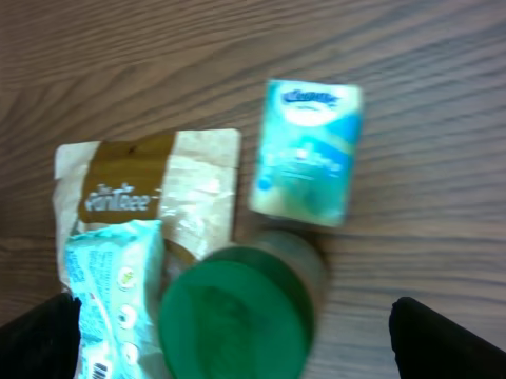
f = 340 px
Operator: If I tell you to grab whichever is farther left in the image, which do you take, the brown snack pouch or the packet @ 311,127?
Options: the packet | the brown snack pouch
Robot: the brown snack pouch
Operator: If this were one lens of a stereo pair, which would show the smaller disparity between left and right images: the green-lidded jar or the brown snack pouch?
Options: the brown snack pouch | the green-lidded jar
Robot: the brown snack pouch
Operator: Coming at the brown snack pouch from the same side as the packet @ 311,127: is that the right or left in the camera image?
Options: left | right
Robot: right
Operator: When rendering a z-buffer whose values increase with distance from the camera, which has the larger value, the green-lidded jar or the brown snack pouch?
Options: the green-lidded jar | the brown snack pouch
Robot: the brown snack pouch
